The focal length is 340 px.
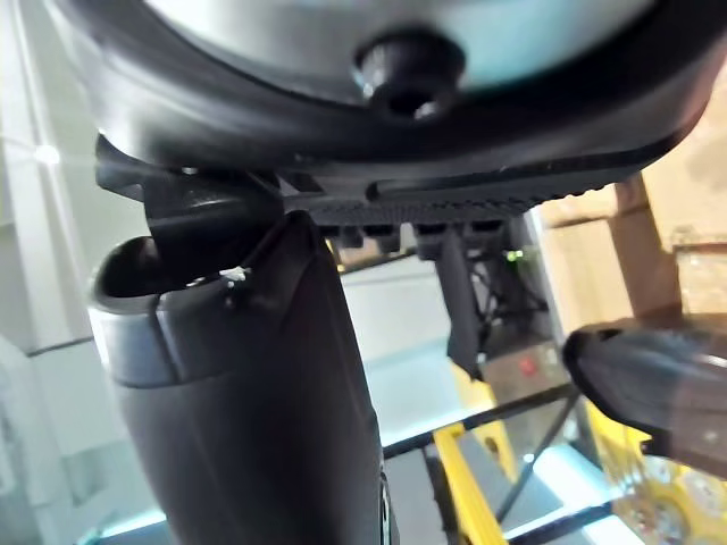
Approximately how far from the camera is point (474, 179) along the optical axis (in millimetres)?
69

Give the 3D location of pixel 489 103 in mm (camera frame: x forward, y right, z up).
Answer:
(59, 20, 30)

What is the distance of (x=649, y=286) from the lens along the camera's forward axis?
1.188ft

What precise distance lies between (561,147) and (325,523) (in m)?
0.089

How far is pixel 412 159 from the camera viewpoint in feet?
0.203

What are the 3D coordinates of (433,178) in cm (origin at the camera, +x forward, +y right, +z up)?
(6.7, 1.2, 1.9)

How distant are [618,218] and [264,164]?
420 millimetres

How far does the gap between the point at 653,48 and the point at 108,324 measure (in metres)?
0.099

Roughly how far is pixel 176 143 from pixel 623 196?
426mm

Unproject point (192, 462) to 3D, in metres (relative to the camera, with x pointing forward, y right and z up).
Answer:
(0.062, -0.032, -0.033)

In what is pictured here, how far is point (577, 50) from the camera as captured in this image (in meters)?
0.053

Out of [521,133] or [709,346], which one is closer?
[521,133]

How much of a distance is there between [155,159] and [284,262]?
0.034m

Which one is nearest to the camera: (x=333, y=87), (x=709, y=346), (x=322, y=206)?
(x=333, y=87)

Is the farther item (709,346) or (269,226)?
(709,346)

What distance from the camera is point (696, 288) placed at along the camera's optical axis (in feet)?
0.983

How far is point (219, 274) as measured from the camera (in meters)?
0.060

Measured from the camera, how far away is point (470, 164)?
0.063 meters

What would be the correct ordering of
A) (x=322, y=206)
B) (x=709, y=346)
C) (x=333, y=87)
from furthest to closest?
(x=709, y=346) → (x=322, y=206) → (x=333, y=87)

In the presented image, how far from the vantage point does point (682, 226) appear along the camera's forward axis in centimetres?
30.4

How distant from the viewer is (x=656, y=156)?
0.072 m

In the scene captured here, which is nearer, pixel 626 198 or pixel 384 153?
pixel 384 153

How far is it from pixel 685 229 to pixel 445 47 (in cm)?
36.7
